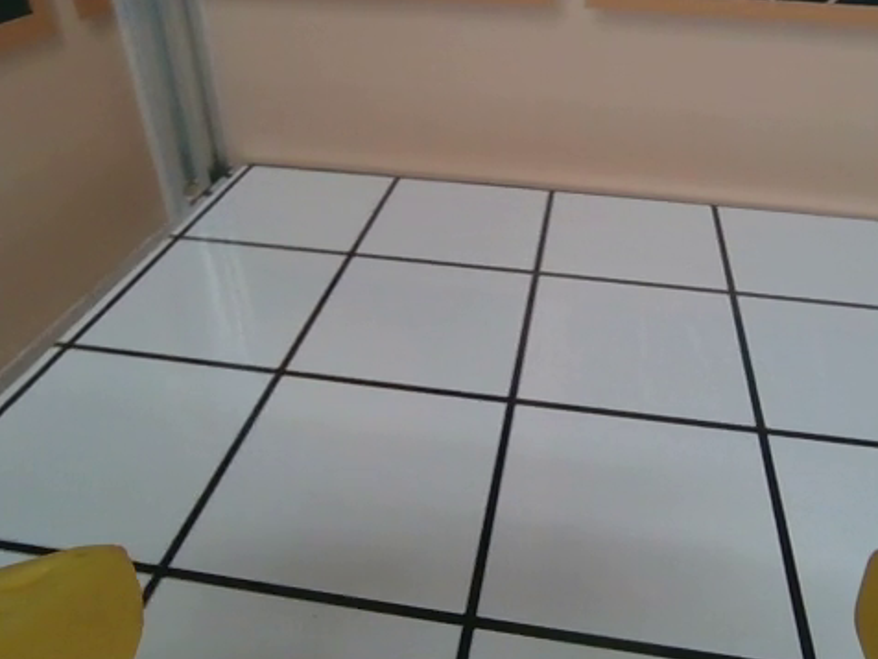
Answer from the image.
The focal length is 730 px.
From what you can see, is the white tile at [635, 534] too wide to fit between fingers opened to 20 cm? Write 1 for yes and 0 for no.
0
In which direction, left or right, would the white tile need to slide to be horizontally centred in this wrist-camera image?
left
